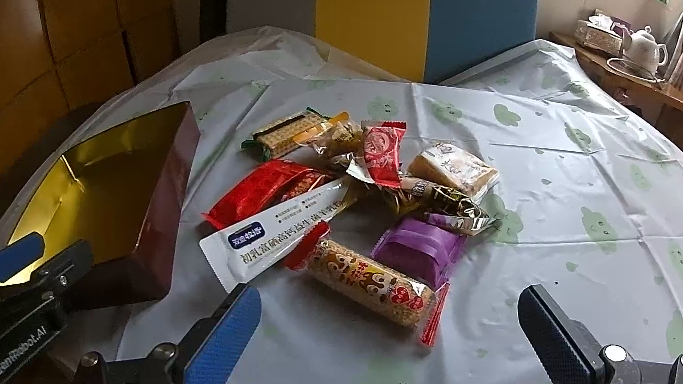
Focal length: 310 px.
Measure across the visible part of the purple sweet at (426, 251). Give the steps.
Physical size ≈ 5.8 cm
Endpoints: (386, 231), (452, 264)
Size in pixels = √((452 − 386)² + (264 − 231)²) = 74 px
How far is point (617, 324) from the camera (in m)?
0.192
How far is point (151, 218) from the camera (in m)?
0.191
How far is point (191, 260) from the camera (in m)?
0.221
